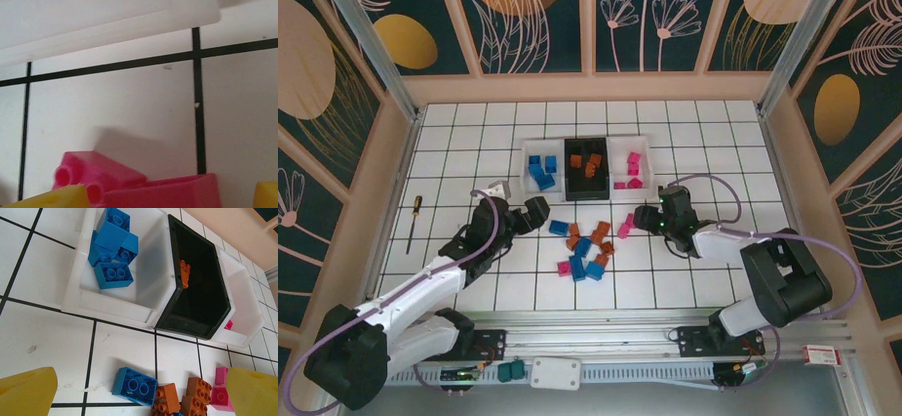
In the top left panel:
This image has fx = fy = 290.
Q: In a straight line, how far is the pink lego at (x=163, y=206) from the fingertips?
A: ~0.006 meters
